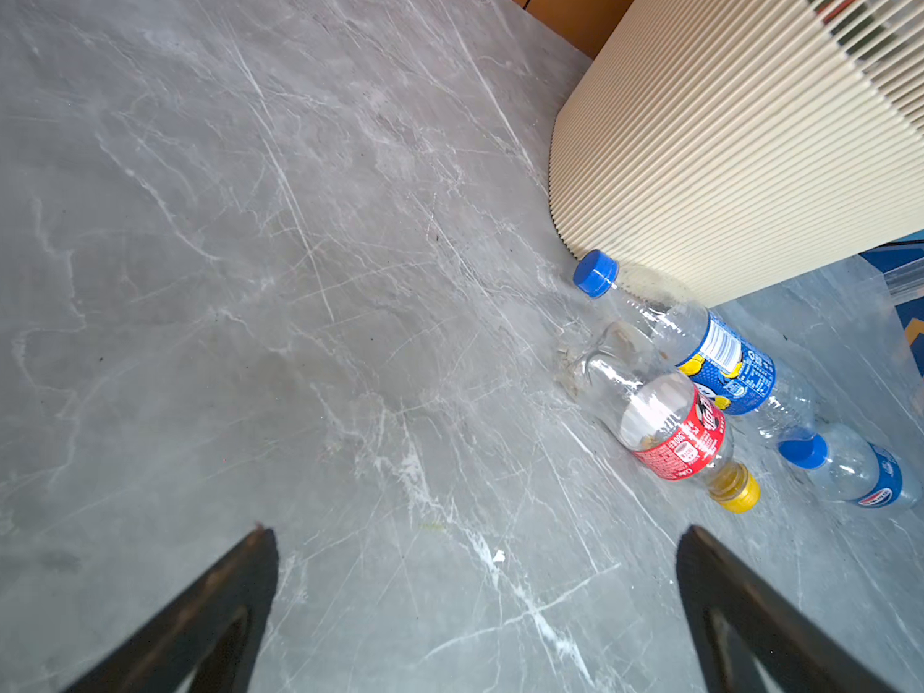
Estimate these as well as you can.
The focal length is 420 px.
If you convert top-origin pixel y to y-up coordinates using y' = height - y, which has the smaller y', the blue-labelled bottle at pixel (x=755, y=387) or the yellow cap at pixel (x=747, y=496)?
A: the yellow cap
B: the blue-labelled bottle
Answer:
A
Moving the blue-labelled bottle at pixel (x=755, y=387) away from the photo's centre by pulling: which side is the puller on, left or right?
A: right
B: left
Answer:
A
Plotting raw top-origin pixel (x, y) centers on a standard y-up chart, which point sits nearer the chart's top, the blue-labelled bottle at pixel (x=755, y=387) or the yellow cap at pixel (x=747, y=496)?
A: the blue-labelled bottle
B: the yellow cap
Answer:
B
